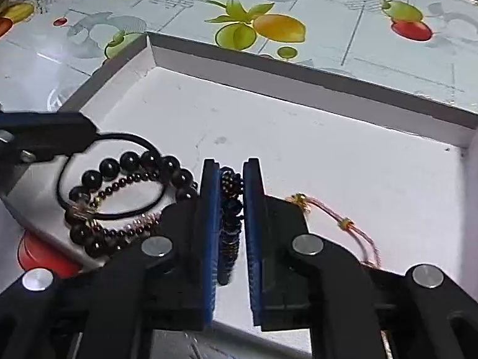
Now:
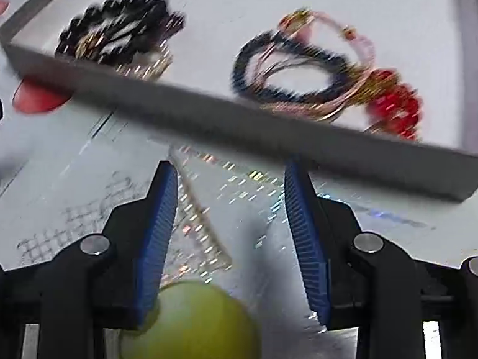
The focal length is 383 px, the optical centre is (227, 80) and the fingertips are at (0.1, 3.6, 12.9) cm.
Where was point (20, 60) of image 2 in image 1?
[25, 220]
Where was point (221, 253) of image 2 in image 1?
out of view
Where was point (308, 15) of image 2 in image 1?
[306, 202]
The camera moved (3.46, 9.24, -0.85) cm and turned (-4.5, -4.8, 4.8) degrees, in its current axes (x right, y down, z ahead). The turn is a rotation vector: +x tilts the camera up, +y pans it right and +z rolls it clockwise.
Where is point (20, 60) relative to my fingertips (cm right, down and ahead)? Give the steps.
Same point in image 1: (25, 220)
Lens distortion: too large to triangulate
Estimated depth ~ 22.4 cm
Right of the camera ~ -13.5 cm
Down from the camera ~ -1.3 cm
From the fingertips = (right, down, depth) - fingertips = (-13.5, -1.3, 22.4) - (0.1, 3.6, 12.9) = (-13.6, -4.9, 9.5) cm
Between the fingers? no
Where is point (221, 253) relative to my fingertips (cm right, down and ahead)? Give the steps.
Same point in image 1: out of view, so can't triangulate
Estimated depth ~ 14.6 cm
Right of the camera ~ -0.2 cm
Down from the camera ~ 7.1 cm
From the fingertips = (right, down, depth) - fingertips = (-0.2, 7.1, 14.6) - (0.1, 3.6, 12.9) = (-0.3, 3.5, 1.7) cm
Between the fingers? no
